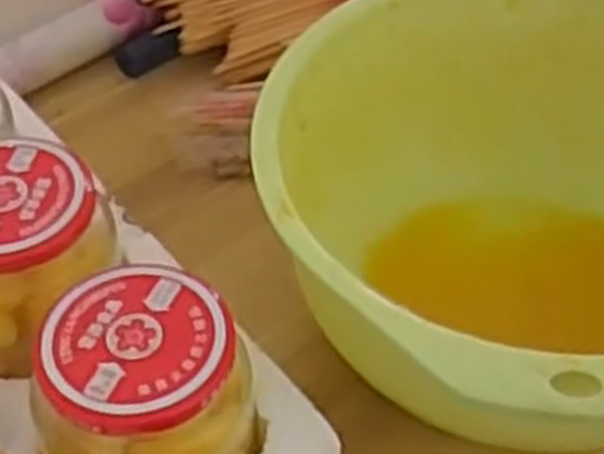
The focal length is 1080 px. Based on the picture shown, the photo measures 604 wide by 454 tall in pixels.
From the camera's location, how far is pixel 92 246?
464 millimetres

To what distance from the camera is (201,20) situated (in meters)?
0.66

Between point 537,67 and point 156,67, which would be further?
point 156,67

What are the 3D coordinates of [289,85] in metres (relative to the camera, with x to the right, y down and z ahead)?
(-0.006, -0.064, 0.492)

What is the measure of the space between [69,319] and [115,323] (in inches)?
0.67

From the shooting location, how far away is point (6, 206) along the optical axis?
436 millimetres

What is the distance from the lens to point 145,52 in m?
0.68

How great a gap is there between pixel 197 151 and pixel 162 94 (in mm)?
61

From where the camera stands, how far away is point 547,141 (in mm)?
588

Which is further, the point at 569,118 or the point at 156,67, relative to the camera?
the point at 156,67

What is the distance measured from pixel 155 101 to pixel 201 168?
0.07m

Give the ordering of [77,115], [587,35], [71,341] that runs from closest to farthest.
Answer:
[71,341]
[587,35]
[77,115]

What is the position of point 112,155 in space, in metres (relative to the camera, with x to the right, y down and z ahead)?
(-0.112, -0.042, 0.640)

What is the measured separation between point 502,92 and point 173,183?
19.2cm

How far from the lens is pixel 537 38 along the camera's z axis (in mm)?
567

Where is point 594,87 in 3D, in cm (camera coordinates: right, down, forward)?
(15.5, -7.4, 56.5)

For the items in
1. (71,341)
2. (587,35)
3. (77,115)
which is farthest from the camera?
(77,115)

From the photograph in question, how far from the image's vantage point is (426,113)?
22.82 inches

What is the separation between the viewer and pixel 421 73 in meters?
0.57

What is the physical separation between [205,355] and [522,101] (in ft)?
0.90

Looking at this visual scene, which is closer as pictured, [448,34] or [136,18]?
[448,34]

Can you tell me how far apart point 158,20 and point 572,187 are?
28.3cm

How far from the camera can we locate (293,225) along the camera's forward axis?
1.429 ft
